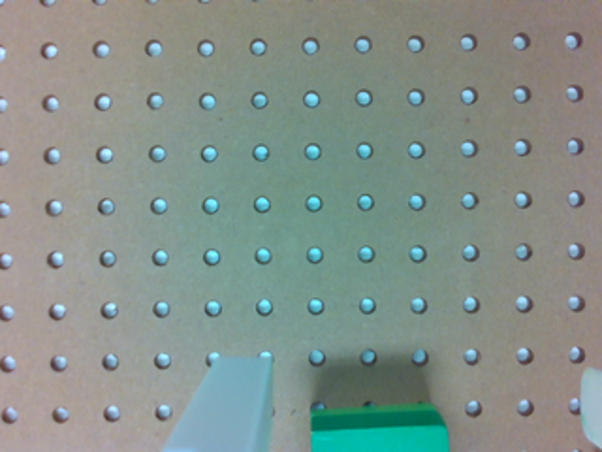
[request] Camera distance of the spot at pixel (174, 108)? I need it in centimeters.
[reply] 28.2 cm
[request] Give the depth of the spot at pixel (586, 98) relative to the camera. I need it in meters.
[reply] 0.281 m
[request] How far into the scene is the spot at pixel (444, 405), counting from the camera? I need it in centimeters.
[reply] 4.9 cm
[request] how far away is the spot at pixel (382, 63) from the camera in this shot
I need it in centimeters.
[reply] 28.1 cm
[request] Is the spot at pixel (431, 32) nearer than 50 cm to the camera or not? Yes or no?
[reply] yes
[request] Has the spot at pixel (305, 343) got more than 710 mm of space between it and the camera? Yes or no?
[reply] no
